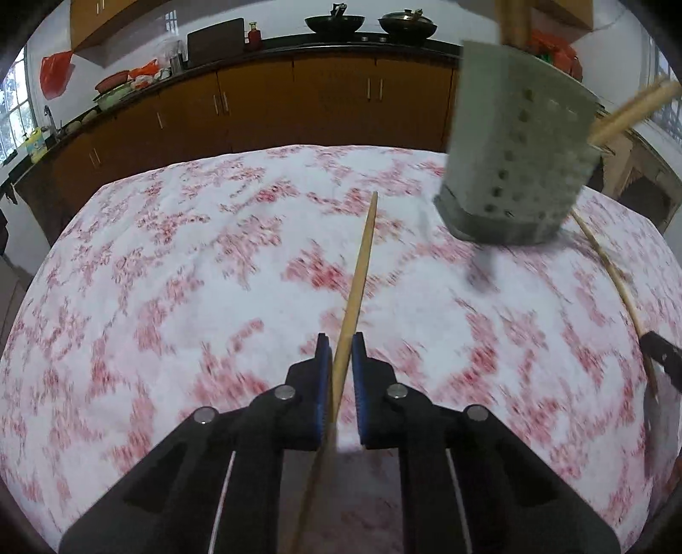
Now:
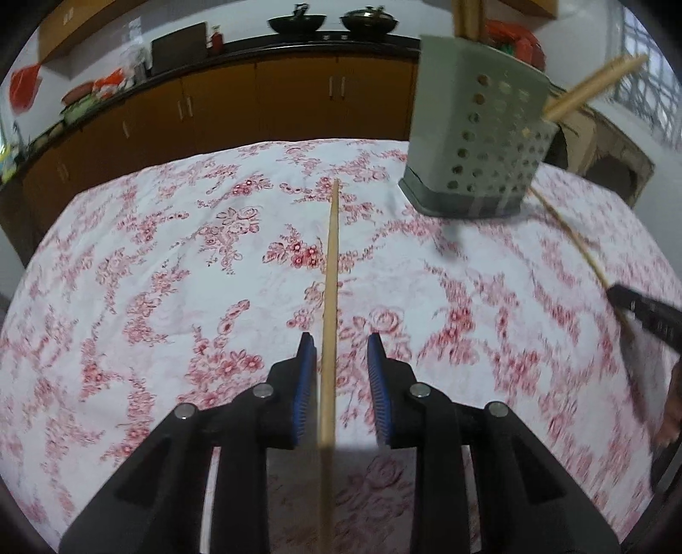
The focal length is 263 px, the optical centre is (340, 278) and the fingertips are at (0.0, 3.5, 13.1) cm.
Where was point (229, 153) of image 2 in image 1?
[258, 154]
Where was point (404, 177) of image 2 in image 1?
[440, 193]
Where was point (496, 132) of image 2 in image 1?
[539, 153]
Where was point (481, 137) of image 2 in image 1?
[524, 158]
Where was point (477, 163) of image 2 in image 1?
[517, 185]
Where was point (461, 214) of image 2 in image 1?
[496, 240]
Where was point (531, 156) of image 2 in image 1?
[574, 181]
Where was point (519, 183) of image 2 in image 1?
[560, 210]
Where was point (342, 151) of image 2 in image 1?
[375, 161]
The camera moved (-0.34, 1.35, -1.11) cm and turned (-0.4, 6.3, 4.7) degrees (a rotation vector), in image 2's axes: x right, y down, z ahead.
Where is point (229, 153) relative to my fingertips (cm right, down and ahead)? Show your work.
Match in image 1: (258, 154)
Lens distortion: too large to triangulate
Depth by eye ≈ 27.1 cm
Right of the camera ≈ -13.5 cm
Down from the camera ≈ -15.1 cm
From the fingertips = (right, down, depth) - fingertips = (-13.5, -15.1, 27.1) - (0.0, 3.5, 13.1) = (-13.5, -18.6, 14.0) cm
Is that point where the fingertips would close? no
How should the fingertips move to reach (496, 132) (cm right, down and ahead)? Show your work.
Match in image 1: (539, 153)
Lens distortion: significant, but it mostly cancels in the depth
Without the rotation = (539, 153) rotated by (0.4, -6.3, -4.7) degrees = (488, 146)
Disparity in y = 146 - 132 = 14 px
Pixels from centre = 146 - 278 = -132 px
Depth = (focal length · move down - pixels from centre · move ahead) / disparity = (263 · 1.35 - (-132) · (-1.11)) / 14 = (355.05 - 146.52) / 14 = 208.53 / 14 = 14.9 cm
Right of the camera ≈ 11.8 cm
Down from the camera ≈ -11.0 cm
From the fingertips = (right, down, depth) - fingertips = (11.8, -11.0, 14.9) - (0.0, 3.5, 13.1) = (11.8, -14.5, 1.8) cm
Is that point where the fingertips would close? no
